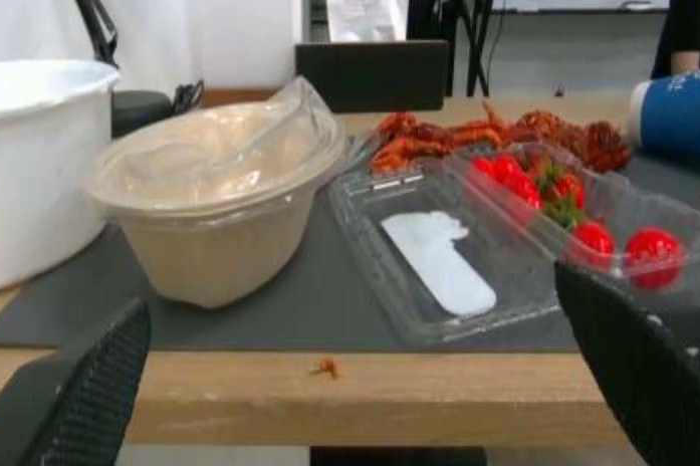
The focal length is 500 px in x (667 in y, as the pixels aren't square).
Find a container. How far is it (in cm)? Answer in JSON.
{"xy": [213, 208], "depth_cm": 23.3}
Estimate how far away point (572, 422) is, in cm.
22.7
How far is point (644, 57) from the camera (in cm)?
281.9
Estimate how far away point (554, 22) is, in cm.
275.4
